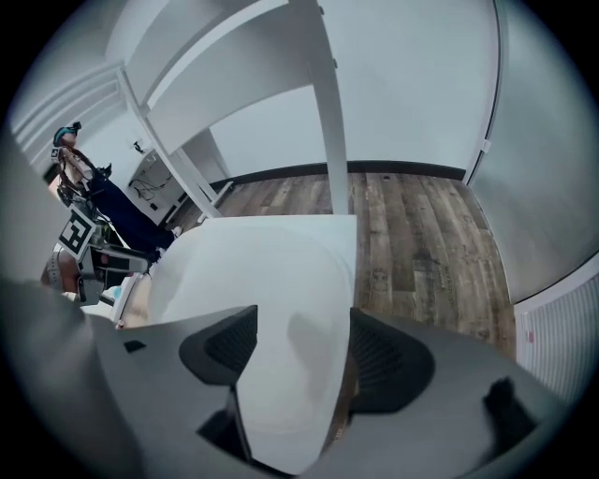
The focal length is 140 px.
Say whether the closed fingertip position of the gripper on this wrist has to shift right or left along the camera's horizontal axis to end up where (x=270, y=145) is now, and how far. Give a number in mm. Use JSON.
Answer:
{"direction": "left", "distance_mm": 259}

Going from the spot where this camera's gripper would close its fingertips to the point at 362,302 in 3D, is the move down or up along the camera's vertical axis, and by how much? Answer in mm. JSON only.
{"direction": "down", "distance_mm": 212}

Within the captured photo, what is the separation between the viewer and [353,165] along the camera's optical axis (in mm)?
1012

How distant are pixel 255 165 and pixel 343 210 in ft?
4.394

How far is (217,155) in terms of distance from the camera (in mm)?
1245

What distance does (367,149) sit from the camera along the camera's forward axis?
88.3 cm

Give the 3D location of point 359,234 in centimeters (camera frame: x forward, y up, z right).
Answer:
(72.2, 2.7, 31.3)

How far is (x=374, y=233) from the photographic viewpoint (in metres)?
0.701

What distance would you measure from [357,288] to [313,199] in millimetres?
668

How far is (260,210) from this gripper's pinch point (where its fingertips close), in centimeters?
106.1

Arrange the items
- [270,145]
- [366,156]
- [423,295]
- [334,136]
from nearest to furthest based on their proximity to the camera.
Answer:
1. [334,136]
2. [423,295]
3. [366,156]
4. [270,145]

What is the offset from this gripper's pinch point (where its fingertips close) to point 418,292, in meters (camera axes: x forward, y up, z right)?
(0.376, -0.174, 0.511)

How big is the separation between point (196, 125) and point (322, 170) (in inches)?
43.29

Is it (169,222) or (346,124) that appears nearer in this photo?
(346,124)

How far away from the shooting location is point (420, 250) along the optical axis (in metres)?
0.578

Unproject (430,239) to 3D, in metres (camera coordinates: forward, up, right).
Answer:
(0.590, 0.002, 0.682)

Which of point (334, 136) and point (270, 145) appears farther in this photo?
point (270, 145)

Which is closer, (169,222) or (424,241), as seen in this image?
(424,241)

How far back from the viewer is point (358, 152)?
92.4 cm

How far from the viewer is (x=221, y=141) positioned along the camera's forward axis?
109.7cm

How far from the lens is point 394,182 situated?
88.2cm

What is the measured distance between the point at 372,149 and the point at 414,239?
0.708 meters

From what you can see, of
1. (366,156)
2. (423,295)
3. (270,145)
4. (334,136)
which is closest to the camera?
(334,136)

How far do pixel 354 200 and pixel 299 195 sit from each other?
41.4 cm

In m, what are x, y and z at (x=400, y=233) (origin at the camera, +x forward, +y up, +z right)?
(0.659, 0.032, 0.523)

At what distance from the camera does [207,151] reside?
1211 mm

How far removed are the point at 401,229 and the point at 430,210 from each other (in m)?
0.272
